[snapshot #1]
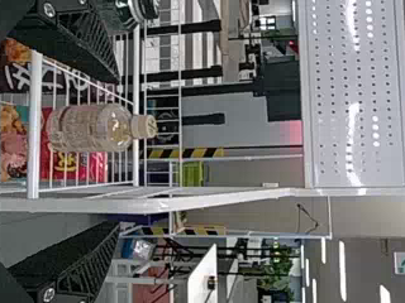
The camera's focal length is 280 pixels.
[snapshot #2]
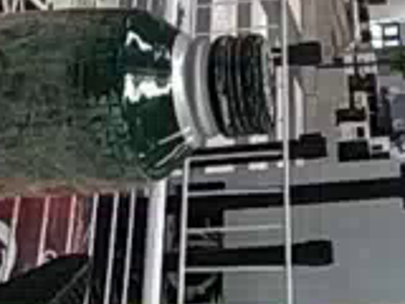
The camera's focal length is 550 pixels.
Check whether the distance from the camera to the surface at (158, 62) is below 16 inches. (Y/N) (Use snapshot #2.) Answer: Y.
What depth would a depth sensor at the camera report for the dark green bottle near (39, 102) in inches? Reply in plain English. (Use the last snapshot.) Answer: About 7.6 inches from the camera.
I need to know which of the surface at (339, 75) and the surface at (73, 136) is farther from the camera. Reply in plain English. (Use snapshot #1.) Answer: The surface at (339, 75) is farther.
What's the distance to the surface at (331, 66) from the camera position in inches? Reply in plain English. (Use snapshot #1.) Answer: Close to 19.7 inches.
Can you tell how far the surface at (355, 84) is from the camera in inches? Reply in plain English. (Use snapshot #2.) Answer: Its depth is about 309.4 inches.
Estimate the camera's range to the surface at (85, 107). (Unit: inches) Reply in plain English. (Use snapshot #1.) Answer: Roughly 14.0 inches from the viewpoint.
